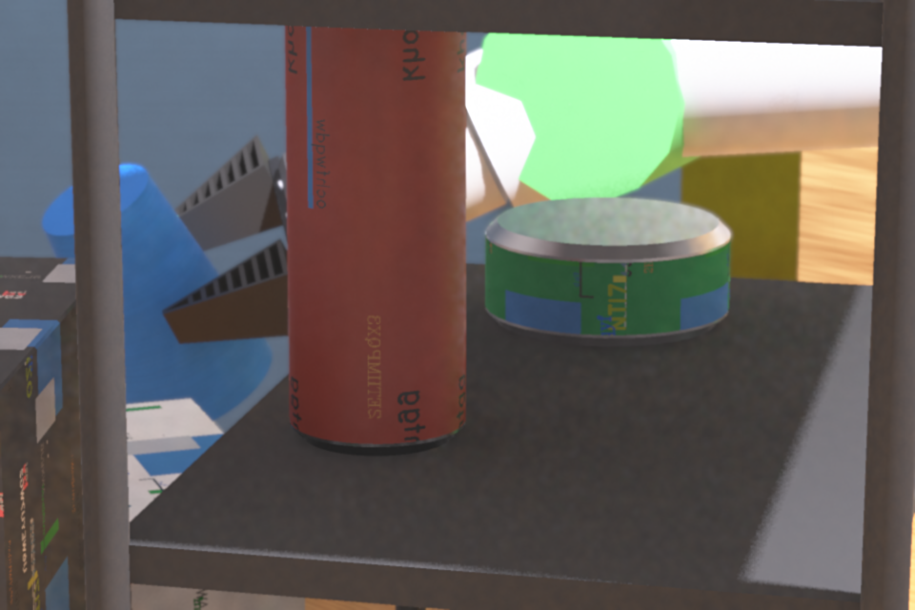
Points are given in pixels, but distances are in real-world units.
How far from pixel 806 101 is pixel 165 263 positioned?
0.304 meters

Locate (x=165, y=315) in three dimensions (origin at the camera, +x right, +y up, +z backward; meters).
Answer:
(-0.133, -0.005, -1.313)

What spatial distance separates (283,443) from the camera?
0.861m

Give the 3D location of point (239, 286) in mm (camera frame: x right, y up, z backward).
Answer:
(-99, 8, -1314)

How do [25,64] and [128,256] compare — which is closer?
[128,256]

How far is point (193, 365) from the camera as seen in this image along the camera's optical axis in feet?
4.386

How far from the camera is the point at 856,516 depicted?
2.610 feet

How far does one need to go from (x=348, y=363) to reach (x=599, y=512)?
9.1 centimetres

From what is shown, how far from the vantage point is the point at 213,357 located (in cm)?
134.1

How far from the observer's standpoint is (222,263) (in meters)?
3.232

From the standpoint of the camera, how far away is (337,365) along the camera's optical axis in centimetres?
84.0

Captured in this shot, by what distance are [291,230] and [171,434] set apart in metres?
0.305

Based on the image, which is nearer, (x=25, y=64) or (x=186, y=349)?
(x=186, y=349)

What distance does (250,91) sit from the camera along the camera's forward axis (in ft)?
10.445

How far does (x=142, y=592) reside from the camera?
1.023m

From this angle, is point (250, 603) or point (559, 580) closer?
point (559, 580)

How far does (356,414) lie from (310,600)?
37.3 cm

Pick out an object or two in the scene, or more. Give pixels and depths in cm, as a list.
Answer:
- can (376, 237): 82.8 cm
